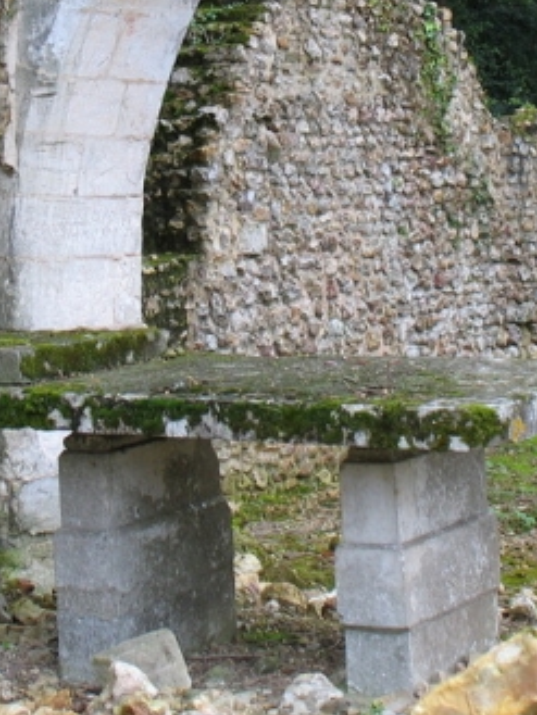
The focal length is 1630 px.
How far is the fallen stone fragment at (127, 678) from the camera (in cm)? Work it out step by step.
Endpoints: (102, 691), (159, 691)
Actual size: about 15.0 cm
Size in pixels = 159 - 102 = 57 px
Distance = focal length * actual size / size in pixels = 1630 * 15.0 / 57 = 428.9 cm
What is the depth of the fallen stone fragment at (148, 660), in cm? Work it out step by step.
Endpoints: (94, 662), (186, 663)
Actual size: about 25.6 cm
Size in pixels = sqrt((186 - 94)^2 + (663 - 662)^2) = 92 px
Distance = focal length * actual size / size in pixels = 1630 * 25.6 / 92 = 453.6 cm
